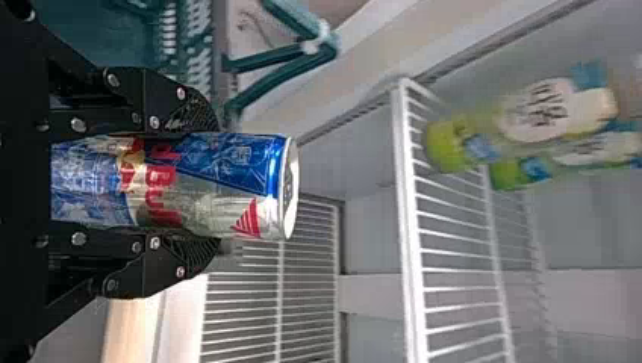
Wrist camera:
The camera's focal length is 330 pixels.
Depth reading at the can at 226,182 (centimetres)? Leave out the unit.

14.9

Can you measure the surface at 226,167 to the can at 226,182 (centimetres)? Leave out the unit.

0.7

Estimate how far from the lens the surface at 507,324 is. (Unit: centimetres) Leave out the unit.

36.1

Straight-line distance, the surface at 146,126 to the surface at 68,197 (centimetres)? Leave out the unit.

6.7

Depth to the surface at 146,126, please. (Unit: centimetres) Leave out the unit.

12.8

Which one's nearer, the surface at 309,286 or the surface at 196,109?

surface at 196,109

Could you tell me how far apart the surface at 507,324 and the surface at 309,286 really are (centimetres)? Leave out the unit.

46.2

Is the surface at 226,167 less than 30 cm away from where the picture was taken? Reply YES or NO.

YES.

